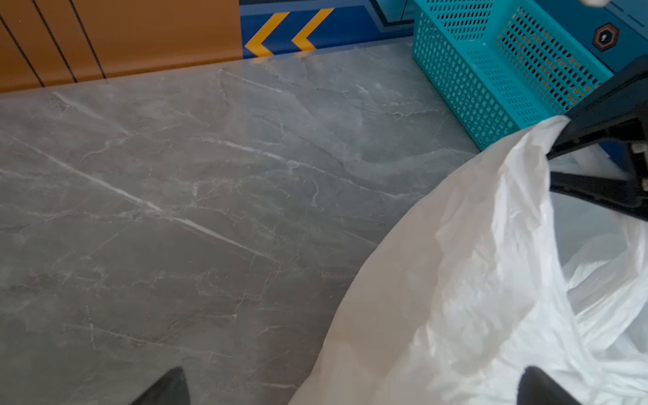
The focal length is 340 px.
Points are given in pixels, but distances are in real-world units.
How much is the distance from the spot at pixel (515, 201) to the spot at pixel (390, 196)?
Answer: approximately 320 mm
How much is the distance from the spot at pixel (478, 259) to the spot at pixel (266, 285)?
Answer: approximately 280 mm
How much is the distance from the spot at pixel (526, 155) to the spot at pixel (483, 29)?
Answer: approximately 646 mm
Estimate depth: the spot at pixel (266, 285).
Answer: approximately 379 mm
Is the distance from the camera to the spot at pixel (515, 201) smaller than the distance from the camera to the spot at pixel (390, 196)?
Answer: yes
What's the distance to the spot at pixel (478, 259) from the camera position?
Answer: approximately 136 mm
So how far away from us is the spot at pixel (526, 155) in this picture?
Answer: approximately 150 mm
